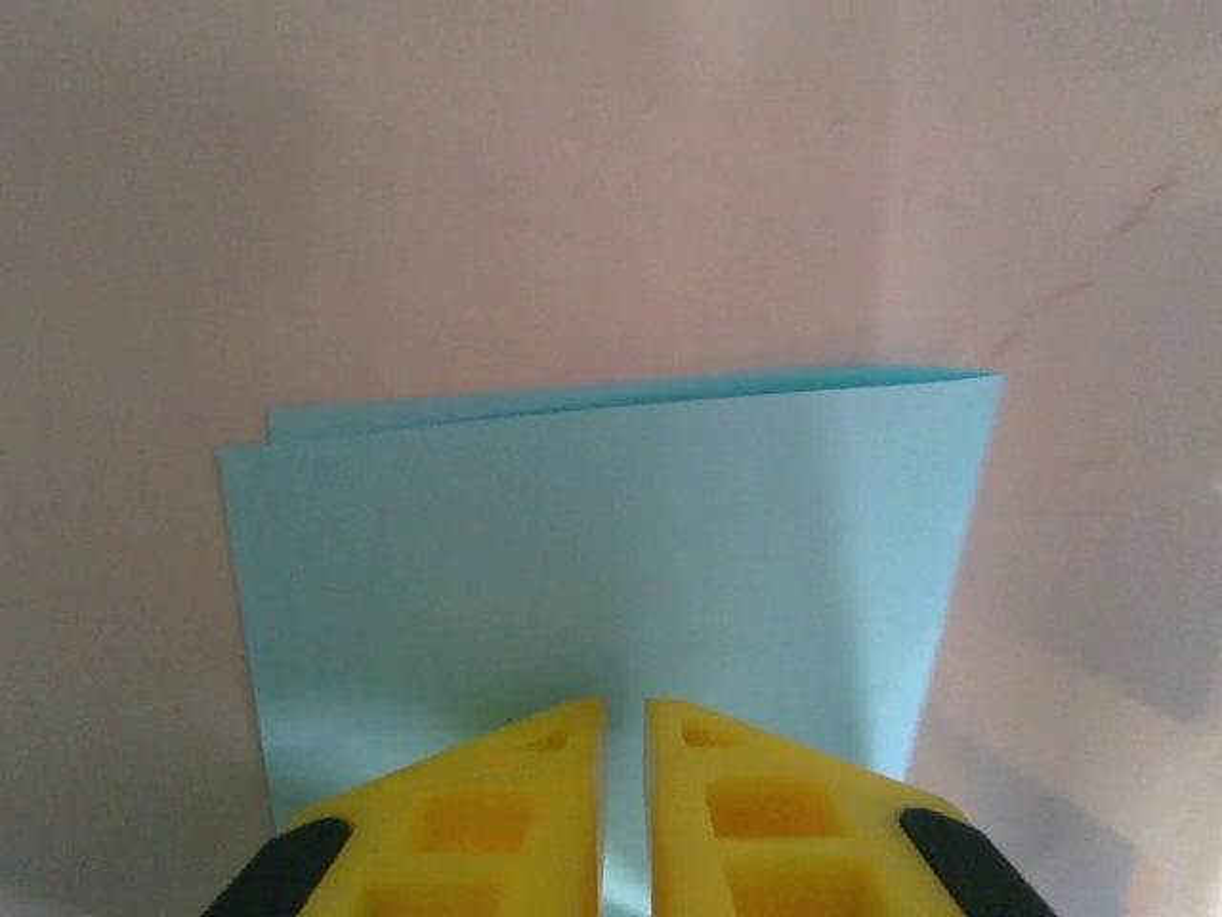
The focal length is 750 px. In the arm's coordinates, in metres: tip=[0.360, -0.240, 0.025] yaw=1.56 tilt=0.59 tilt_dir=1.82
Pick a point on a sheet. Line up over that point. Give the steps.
Sheet: at (611, 554)
Where the gripper would land: (606, 719)
Offset right in the picture ≈ 0.001 m
Offset up in the picture ≈ 0.023 m
Picture right, in the arm's axes = (cos(yaw), sin(yaw)) = (cos(1.56), sin(1.56)) = (0.011, 1.000)
Picture up, in the arm's axes = (-sin(yaw), cos(yaw)) = (-1.000, 0.011)
Move = offset right × picture right + offset up × picture up = 0.001 × (0.011, 1.000) + 0.023 × (-1.000, 0.011) = (-0.023, 0.001) m
Goal = tip + move = (0.360, -0.240) + (-0.023, 0.001) = (0.337, -0.239) m
Length of the move = √((-0.023)² + 0.001²) = 0.023 m
Lined up to begin with (within 0.02 m)? 0.023 ≥ 0.02, so no
